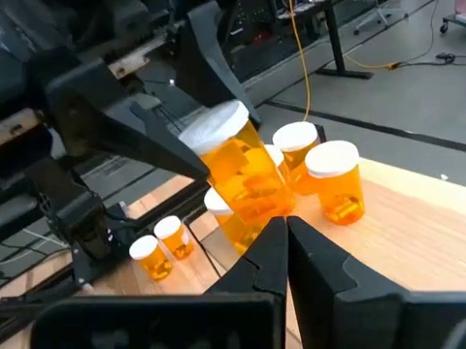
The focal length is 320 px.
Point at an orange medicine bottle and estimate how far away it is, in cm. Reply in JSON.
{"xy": [332, 160], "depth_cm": 26.6}
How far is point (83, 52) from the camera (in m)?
0.15
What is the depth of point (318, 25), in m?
4.10
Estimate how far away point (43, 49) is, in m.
0.15
